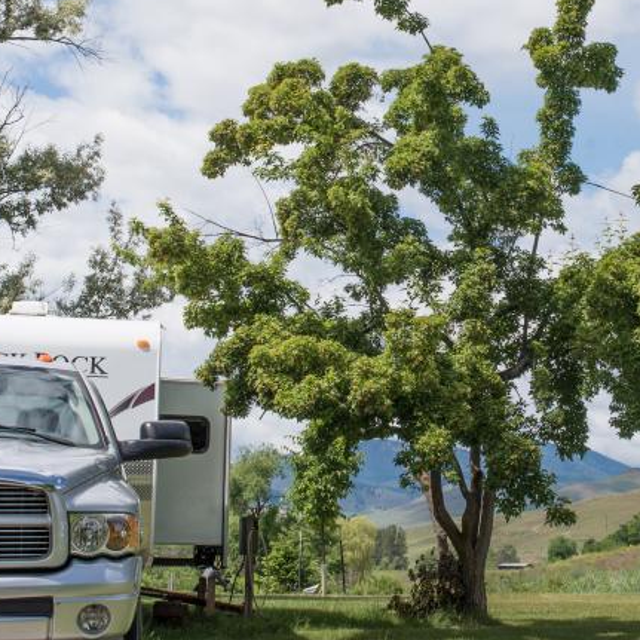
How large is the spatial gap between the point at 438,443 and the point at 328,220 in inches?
200

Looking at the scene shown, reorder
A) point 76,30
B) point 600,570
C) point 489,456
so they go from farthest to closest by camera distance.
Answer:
point 600,570, point 76,30, point 489,456

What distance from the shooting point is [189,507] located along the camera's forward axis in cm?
2008

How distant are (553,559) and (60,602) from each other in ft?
228

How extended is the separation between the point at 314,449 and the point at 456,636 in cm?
392

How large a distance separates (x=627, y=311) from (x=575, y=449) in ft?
10.9

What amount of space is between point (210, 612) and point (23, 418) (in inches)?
495

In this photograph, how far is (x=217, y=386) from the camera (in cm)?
2186

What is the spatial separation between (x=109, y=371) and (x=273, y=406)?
13.1 ft

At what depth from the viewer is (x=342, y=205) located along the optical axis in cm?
2202

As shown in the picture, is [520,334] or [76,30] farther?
[76,30]

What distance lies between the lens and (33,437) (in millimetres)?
9257

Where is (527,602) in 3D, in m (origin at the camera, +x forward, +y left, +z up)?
(34.34, -5.16, -6.96)

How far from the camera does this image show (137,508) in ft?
28.5

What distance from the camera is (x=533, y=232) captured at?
23.8 metres

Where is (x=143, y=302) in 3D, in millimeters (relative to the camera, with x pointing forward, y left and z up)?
(34085, 4283, 458)

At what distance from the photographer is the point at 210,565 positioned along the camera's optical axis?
20486 millimetres

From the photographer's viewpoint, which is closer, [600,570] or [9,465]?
[9,465]

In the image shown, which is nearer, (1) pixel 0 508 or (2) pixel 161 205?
(1) pixel 0 508

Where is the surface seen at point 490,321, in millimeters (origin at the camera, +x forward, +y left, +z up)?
(23097, -2876, -26)

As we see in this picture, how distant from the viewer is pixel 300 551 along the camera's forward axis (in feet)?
240

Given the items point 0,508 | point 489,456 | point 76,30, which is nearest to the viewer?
point 0,508

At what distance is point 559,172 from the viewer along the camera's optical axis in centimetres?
2406
